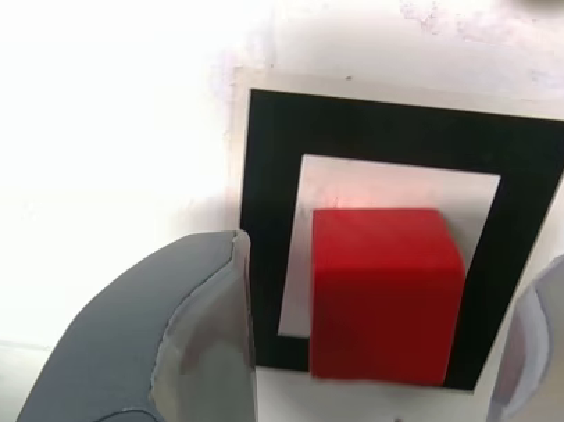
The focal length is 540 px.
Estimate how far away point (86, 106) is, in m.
0.168
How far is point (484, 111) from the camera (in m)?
0.156
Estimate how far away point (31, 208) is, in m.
0.189
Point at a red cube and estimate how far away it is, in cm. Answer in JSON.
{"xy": [386, 265], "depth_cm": 14.7}
